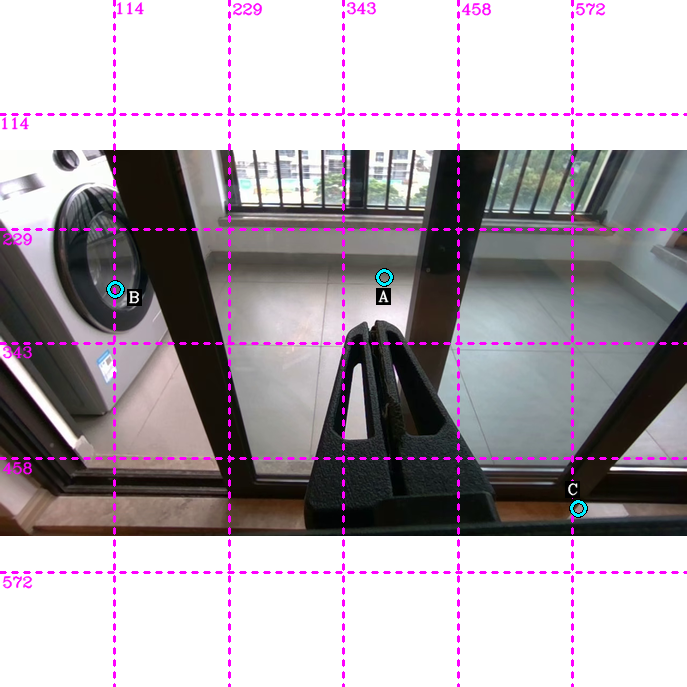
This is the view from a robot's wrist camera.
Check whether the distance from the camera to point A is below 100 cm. Yes
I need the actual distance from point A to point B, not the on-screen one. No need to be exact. About 109 cm
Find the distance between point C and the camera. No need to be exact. About 102 cm
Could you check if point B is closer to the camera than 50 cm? No
